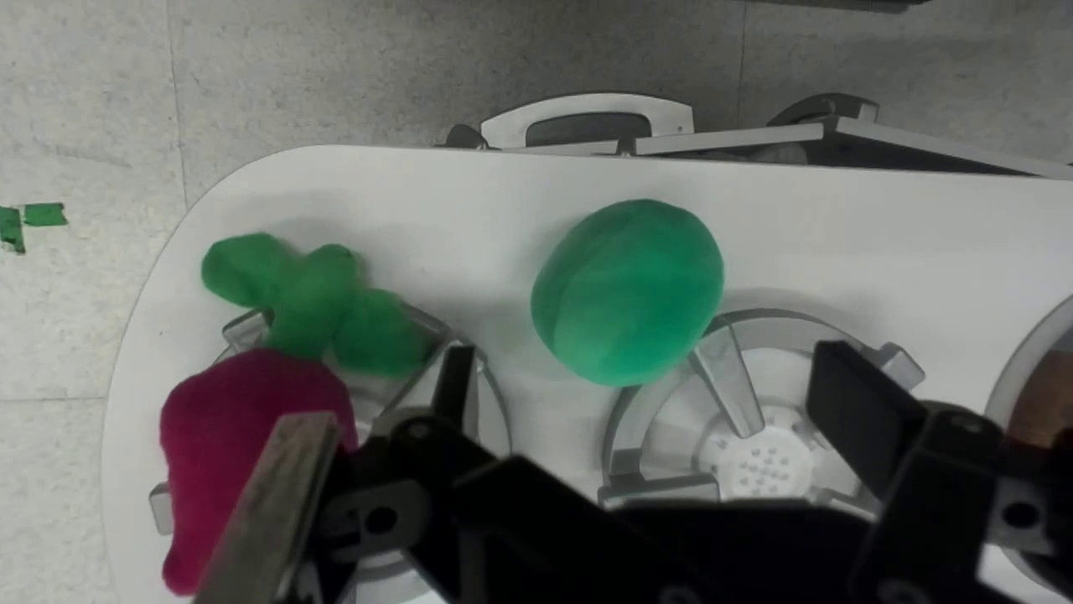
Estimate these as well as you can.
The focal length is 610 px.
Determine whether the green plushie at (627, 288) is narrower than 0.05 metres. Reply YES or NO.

NO

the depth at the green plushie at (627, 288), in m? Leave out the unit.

0.204

